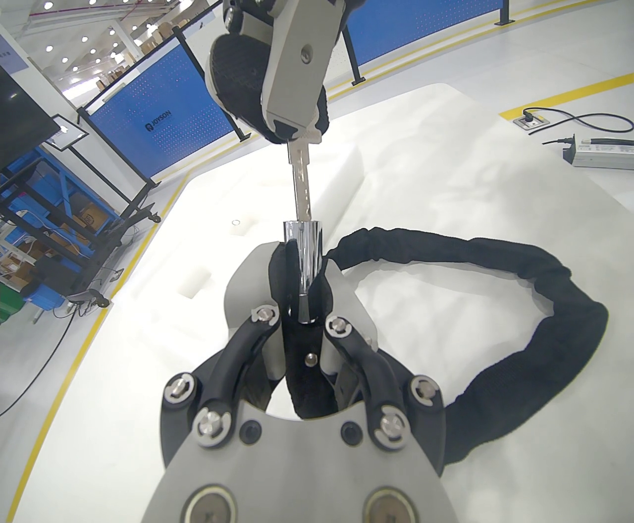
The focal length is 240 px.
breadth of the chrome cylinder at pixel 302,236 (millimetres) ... 15
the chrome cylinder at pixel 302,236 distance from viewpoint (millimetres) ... 114
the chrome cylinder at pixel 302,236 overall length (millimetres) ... 48
